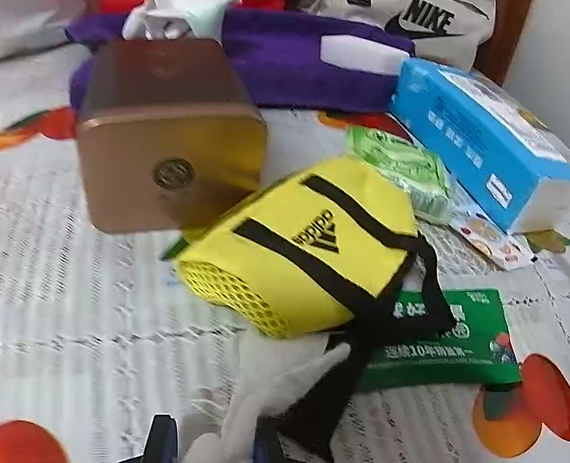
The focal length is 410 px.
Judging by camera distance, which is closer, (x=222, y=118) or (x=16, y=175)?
(x=222, y=118)

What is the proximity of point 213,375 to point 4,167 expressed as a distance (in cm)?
19.2

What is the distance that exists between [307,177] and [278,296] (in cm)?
7.6

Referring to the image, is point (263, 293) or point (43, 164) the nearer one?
point (263, 293)

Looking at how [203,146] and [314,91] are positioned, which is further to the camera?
[314,91]

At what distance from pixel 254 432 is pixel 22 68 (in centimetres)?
41.9

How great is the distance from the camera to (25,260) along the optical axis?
0.161 m

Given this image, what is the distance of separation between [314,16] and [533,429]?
0.489 m

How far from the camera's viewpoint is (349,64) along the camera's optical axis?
1.279 feet

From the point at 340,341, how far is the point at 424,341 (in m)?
0.050

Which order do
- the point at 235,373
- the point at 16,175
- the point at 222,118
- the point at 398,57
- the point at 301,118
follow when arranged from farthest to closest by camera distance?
the point at 398,57, the point at 301,118, the point at 16,175, the point at 222,118, the point at 235,373

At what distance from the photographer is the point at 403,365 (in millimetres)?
155

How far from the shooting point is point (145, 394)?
0.129 meters

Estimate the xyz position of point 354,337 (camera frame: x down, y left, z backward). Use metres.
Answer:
(0.038, -0.026, -0.143)

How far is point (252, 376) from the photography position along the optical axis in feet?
0.394

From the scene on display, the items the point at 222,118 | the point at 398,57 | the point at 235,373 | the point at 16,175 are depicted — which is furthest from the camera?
the point at 398,57

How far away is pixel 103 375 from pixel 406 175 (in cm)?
19.2

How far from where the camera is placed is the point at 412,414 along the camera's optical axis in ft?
0.483

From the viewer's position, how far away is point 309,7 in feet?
1.691

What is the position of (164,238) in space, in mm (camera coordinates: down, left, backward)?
(2, 57, -187)

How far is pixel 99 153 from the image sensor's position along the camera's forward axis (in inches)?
6.05

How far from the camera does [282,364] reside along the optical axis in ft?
0.407

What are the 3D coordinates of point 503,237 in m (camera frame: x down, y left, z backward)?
(-0.004, -0.151, -0.251)
